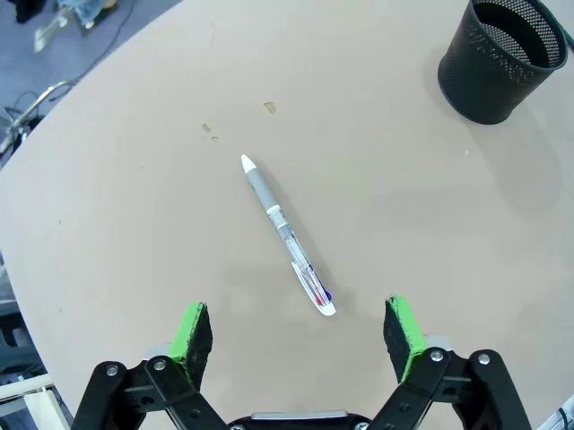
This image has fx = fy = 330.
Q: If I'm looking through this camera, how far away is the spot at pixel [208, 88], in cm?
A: 27.5 centimeters.
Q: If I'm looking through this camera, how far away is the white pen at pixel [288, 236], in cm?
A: 24.2 centimeters.
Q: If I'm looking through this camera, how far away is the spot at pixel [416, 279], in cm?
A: 23.3 centimeters.
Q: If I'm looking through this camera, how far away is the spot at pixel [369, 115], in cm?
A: 25.2 centimeters.
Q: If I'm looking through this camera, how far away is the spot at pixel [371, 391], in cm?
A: 22.8 centimeters.
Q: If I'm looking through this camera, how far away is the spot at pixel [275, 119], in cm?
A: 26.2 centimeters.
